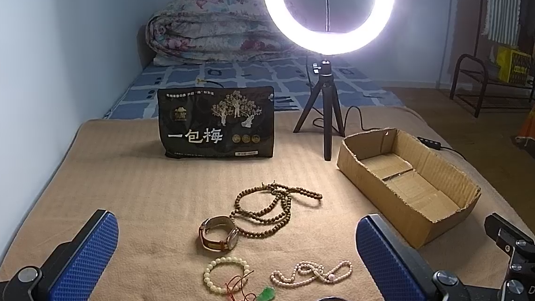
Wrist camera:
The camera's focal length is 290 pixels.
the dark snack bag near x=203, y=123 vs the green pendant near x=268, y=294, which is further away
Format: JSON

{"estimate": "dark snack bag"}

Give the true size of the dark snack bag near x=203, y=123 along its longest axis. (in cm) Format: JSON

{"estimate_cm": 23.1}

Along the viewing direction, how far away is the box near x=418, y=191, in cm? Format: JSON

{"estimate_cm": 45.7}

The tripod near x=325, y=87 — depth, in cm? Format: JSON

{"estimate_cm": 57.3}

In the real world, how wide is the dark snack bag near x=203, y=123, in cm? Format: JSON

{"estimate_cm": 14.0}

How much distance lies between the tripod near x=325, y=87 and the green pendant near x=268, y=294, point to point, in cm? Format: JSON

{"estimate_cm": 41.7}

